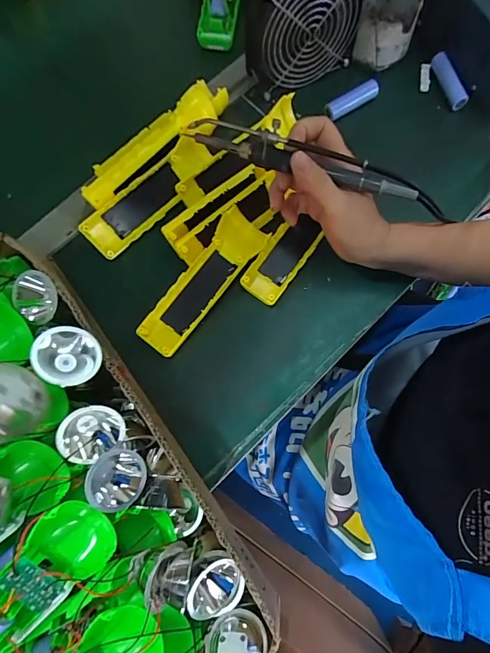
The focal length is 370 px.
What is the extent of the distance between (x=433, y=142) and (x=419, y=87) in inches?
2.54

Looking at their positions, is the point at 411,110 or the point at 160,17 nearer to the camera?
the point at 411,110

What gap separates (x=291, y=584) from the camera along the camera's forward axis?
0.674m

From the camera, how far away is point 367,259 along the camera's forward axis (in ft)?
1.154

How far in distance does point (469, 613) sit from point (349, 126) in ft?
1.583

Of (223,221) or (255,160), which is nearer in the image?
(255,160)

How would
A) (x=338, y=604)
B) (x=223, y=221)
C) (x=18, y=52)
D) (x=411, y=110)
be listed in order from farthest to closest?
(x=338, y=604) > (x=18, y=52) > (x=411, y=110) > (x=223, y=221)

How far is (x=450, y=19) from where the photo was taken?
41.3cm

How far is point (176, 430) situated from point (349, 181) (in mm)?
282

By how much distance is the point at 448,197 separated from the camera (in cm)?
49.4

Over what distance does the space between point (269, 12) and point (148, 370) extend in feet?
1.171

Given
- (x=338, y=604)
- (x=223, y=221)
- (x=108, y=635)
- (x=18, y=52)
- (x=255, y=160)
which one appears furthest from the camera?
(x=338, y=604)

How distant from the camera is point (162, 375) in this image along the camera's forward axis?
15.05 inches

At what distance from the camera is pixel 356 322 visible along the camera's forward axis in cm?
38.6

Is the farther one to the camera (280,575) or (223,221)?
(280,575)

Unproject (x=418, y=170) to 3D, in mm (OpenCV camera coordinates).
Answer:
(231, -203, 485)

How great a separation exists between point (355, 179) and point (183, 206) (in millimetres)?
187

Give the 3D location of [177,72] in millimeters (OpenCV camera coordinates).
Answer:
(-107, -415, 670)

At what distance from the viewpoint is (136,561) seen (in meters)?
0.250

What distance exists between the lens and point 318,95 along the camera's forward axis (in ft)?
1.472

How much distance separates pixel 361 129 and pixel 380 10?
0.448 feet

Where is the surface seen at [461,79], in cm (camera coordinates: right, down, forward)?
(25.7, -28.7, 43.8)

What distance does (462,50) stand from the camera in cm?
42.3
